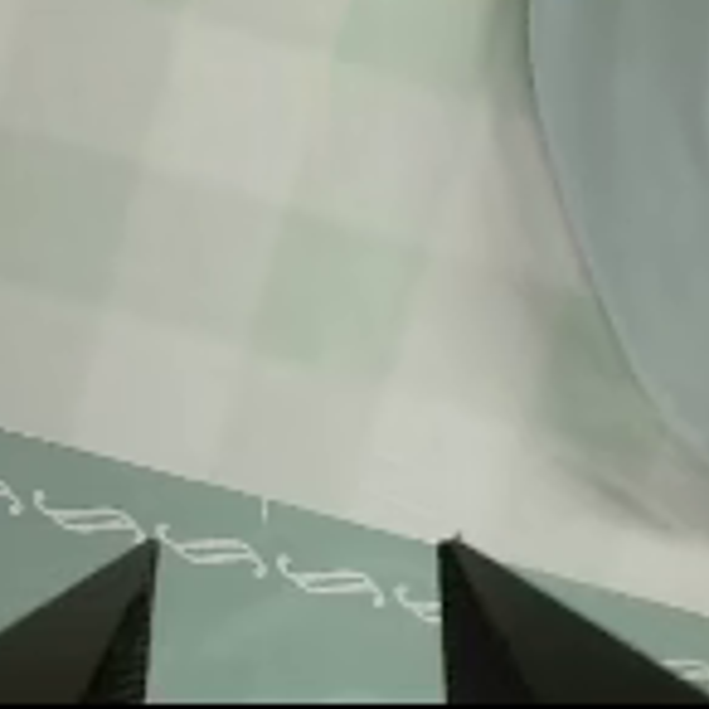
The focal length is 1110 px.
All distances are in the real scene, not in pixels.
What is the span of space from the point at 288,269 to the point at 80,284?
0.187ft

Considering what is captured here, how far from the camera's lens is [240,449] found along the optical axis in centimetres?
31.5

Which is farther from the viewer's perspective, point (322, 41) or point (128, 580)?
point (322, 41)

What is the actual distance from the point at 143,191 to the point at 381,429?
0.308 ft

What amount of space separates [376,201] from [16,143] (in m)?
0.096

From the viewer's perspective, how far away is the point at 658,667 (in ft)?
0.476

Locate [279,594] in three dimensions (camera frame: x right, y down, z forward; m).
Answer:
(-0.022, 0.071, 0.328)

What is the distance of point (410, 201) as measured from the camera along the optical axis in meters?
0.301

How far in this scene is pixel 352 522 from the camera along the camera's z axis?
32.4 cm

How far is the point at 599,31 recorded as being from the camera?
0.958 feet

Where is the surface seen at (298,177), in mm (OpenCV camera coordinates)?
(-15, -47, 296)

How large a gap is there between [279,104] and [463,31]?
0.051m

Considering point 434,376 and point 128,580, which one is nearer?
point 128,580

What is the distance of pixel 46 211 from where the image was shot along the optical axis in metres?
0.293

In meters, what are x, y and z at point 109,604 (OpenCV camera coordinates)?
(-0.036, 0.037, 0.161)

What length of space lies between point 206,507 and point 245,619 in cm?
3.7

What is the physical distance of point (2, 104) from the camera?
0.933 ft

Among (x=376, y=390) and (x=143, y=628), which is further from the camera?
(x=376, y=390)

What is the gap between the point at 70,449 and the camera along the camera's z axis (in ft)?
1.017

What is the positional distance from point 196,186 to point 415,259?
6.2 cm

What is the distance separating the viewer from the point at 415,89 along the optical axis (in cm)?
29.3
